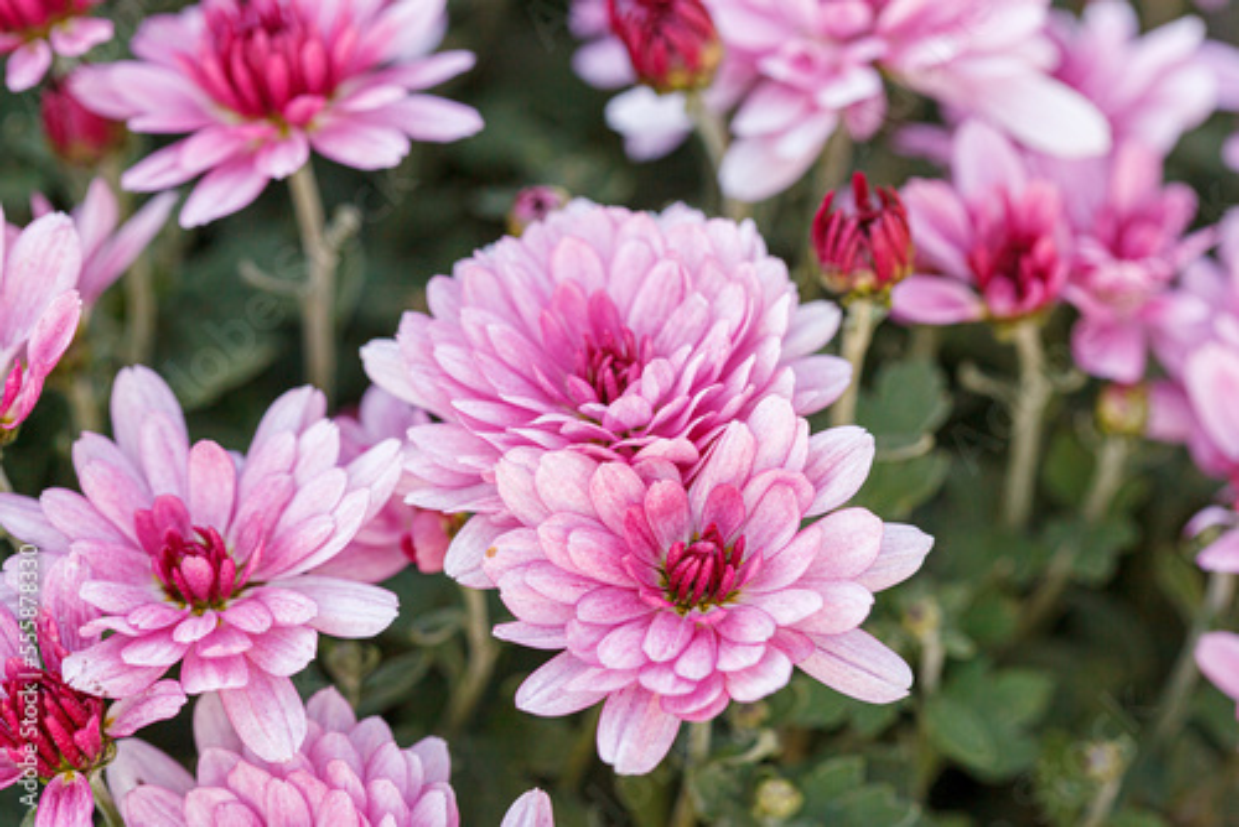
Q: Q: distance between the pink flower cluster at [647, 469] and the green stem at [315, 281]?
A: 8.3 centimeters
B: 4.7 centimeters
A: A
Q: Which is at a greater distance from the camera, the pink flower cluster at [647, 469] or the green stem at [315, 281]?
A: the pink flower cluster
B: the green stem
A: B
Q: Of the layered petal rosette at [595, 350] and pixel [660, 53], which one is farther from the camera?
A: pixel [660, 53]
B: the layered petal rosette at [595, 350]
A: A
